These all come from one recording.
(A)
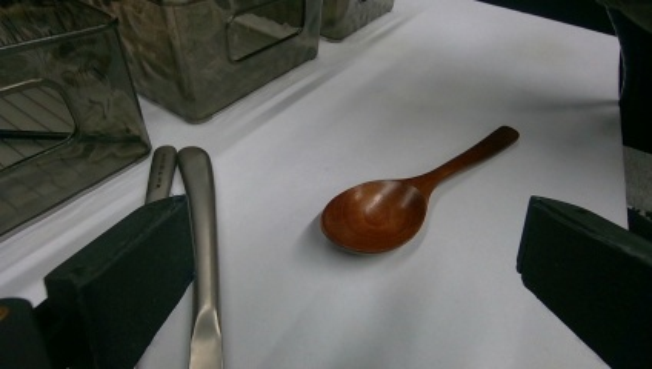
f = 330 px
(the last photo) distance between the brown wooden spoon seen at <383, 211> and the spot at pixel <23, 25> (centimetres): 24.6
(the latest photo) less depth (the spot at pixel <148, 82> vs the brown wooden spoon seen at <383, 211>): brown wooden spoon seen at <383, 211>
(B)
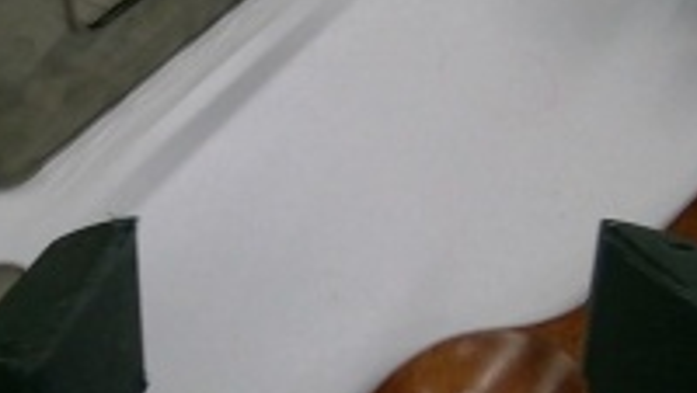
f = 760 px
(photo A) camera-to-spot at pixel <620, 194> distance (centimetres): 22.4
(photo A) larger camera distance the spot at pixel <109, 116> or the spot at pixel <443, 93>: spot at pixel <443, 93>
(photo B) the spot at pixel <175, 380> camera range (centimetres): 17.0
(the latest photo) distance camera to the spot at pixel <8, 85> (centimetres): 18.1
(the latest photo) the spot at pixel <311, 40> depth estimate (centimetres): 26.1
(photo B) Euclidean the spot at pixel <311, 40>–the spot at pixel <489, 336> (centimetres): 13.1
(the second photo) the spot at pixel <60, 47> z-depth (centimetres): 19.2
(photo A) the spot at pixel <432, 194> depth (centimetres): 20.4
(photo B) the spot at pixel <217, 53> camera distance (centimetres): 25.0
